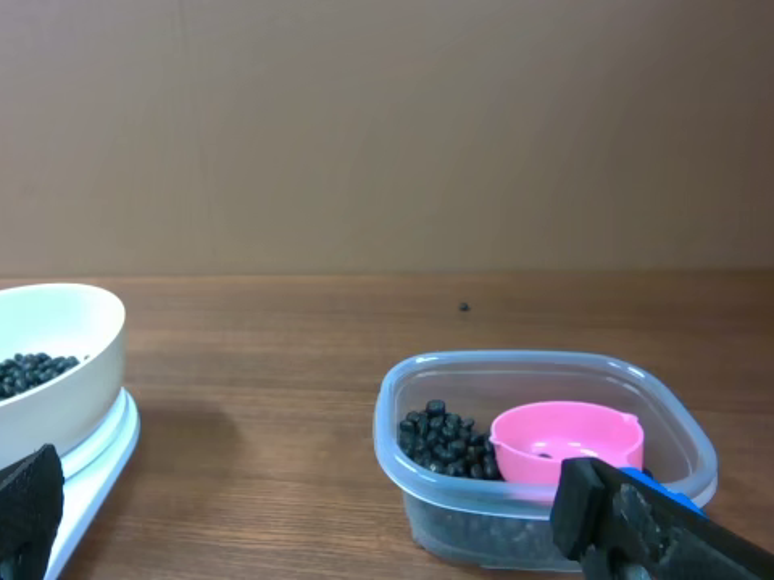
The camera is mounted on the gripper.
From fingertips to the bowl at 55,319, what's the distance? Answer: 36.9 cm
Suppose you drive the end effector forward by 29 cm. Would you still come up short of the pink scoop? Answer yes or no. Answer: No
left or right to line up w/ the pink scoop? Answer: Right
